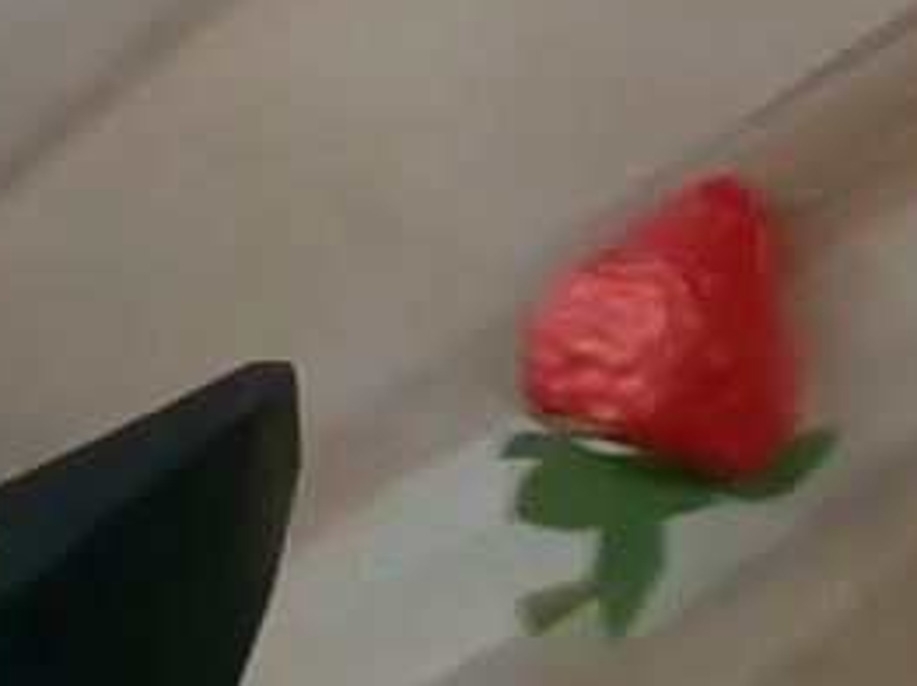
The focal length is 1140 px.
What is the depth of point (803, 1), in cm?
14.1
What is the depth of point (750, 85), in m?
0.145
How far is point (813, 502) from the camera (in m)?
0.154
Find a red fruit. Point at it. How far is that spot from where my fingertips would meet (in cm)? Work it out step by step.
Where the fingertips would meet: pixel (685, 413), depth ≈ 11.0 cm
Red fruit: pixel (659, 358), depth ≈ 12.9 cm
Forward = object depth - fingertip depth = 12.9 - 11.0 = 1.9 cm
Right of the fingertips ≈ -0.1 cm
Down from the fingertips ≈ -0.3 cm
Distance = √(forward² + right² + down²) = √(1.9² + (-0.1)² + (-0.3)²) = 1.9 cm
